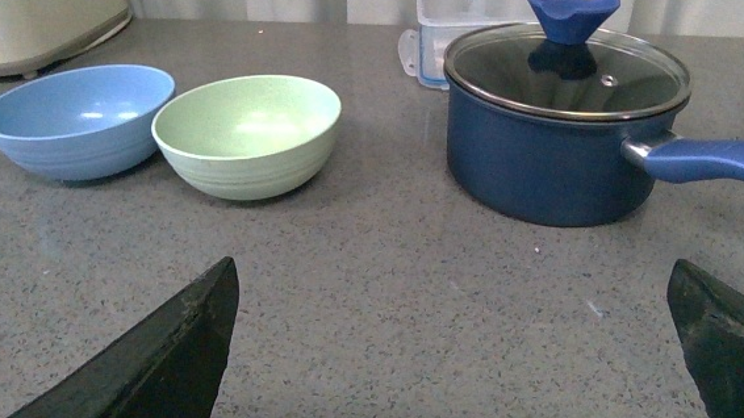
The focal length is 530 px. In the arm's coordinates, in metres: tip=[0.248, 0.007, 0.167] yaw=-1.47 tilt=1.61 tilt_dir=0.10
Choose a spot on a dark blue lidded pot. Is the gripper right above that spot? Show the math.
Dark blue lidded pot: pixel (569, 124)
Where the gripper would land: below the picture
Error right in the picture: about 0.089 m
Error up in the picture: about 0.201 m
Picture right, in the arm's axes = (cos(yaw), sin(yaw)) = (cos(-1.47), sin(-1.47)) = (0.101, -0.995)
Picture up, in the arm's axes = (-sin(yaw), cos(yaw)) = (0.995, 0.101)
Move = error right * picture right + error up * picture up = 0.089 * (0.101, -0.995) + 0.201 * (0.995, 0.101) = (0.209, -0.068) m
Target = tip + move = (0.248, 0.007) + (0.209, -0.068) = (0.457, -0.061) m
Length of the move = sqrt(0.209^2 + (-0.068)^2) = 0.220 m
Lined up (within 0.02 m)? 0.220 >= 0.02, so no
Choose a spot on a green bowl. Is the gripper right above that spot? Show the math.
Green bowl: pixel (249, 133)
Where the gripper would land: below the picture
Error right in the picture: about -0.139 m
Error up in the picture: about 0.316 m
Picture right, in the arm's axes = (cos(yaw), sin(yaw)) = (cos(-1.47), sin(-1.47)) = (0.101, -0.995)
Picture up, in the arm's axes = (-sin(yaw), cos(yaw)) = (0.995, 0.101)
Move = error right * picture right + error up * picture up = -0.139 * (0.101, -0.995) + 0.316 * (0.995, 0.101) = (0.300, 0.170) m
Target = tip + move = (0.248, 0.007) + (0.300, 0.170) = (0.548, 0.177) m
Length of the move = sqrt(0.300^2 + 0.170^2) = 0.345 m
Lined up (within 0.02 m)? 0.345 >= 0.02, so no
